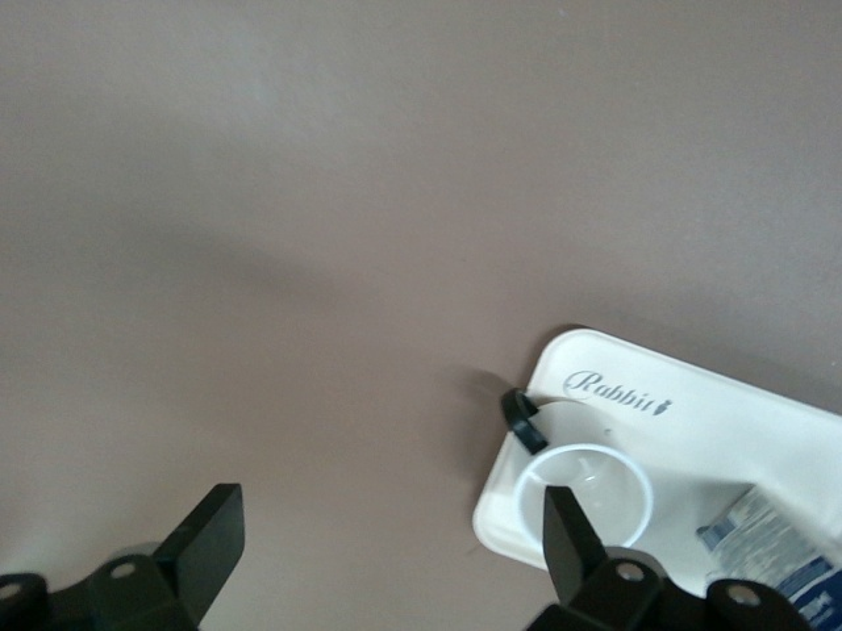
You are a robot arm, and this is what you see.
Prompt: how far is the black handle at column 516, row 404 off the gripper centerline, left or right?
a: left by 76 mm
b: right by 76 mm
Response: b

